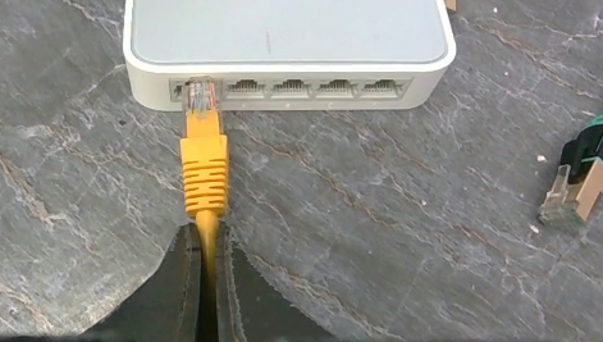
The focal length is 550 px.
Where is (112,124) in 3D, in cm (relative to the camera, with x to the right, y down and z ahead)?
(-6.2, -1.5, 17.5)

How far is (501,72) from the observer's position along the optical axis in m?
0.208

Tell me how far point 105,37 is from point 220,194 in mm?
84

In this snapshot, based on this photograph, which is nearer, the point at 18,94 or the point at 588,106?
the point at 18,94

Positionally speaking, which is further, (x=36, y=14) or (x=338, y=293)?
(x=36, y=14)

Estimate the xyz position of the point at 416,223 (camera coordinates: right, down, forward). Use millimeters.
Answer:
(34, 16, 176)

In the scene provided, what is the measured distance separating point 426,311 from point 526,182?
5.7 cm

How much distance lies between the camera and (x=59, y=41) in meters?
0.186

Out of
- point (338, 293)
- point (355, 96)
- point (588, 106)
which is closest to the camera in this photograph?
point (338, 293)

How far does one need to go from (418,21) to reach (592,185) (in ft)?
0.233

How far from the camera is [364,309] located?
0.530 ft

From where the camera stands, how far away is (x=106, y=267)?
6.07 inches

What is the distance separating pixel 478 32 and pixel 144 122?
0.127 meters

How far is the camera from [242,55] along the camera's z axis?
16.7 cm

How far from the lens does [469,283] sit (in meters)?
0.170

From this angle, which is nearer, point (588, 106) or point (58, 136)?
point (58, 136)

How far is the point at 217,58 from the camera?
0.165 metres

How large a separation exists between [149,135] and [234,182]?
0.106 feet

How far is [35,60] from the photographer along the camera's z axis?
0.181 m

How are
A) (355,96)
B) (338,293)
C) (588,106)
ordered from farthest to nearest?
(588,106) → (355,96) → (338,293)

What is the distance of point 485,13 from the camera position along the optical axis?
22.0cm

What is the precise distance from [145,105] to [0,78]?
2.04 inches

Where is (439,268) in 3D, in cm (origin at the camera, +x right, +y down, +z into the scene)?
(4.0, 2.9, 17.1)
